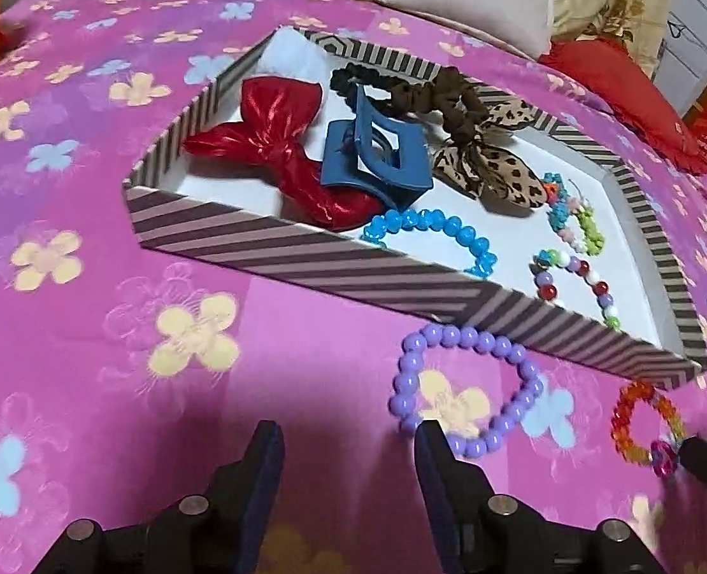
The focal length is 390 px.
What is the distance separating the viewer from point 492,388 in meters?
0.16

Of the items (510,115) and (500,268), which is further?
(510,115)

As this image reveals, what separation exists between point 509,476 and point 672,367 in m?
0.13

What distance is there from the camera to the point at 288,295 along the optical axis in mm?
163

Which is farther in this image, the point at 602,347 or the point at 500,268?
the point at 500,268

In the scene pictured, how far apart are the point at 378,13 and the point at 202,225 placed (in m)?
0.52

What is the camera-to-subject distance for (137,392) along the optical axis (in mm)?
124

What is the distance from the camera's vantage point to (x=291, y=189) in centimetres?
16.5

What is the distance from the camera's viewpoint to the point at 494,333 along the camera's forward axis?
0.17 metres

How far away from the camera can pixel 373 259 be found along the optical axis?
142 mm

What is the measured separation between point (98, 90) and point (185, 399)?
0.26 metres

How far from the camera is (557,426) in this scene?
0.16m

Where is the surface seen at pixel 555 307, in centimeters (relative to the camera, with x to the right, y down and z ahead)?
(8.3, 0.7, 14.6)

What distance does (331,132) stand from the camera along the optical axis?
209mm

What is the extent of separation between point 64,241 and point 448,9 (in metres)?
0.82

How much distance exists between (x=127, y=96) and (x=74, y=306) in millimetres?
179

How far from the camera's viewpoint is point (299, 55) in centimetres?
21.1

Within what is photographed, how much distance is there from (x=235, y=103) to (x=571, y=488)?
286 millimetres

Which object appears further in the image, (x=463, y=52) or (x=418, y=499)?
(x=463, y=52)

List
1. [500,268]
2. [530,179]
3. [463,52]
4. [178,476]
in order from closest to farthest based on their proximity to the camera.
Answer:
[178,476], [500,268], [530,179], [463,52]

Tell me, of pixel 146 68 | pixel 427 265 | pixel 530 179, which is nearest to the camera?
pixel 427 265

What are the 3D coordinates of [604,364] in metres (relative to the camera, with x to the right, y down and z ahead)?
(0.136, 0.038, 0.177)

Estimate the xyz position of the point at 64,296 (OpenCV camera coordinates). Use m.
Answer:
(-0.124, 0.001, 0.136)
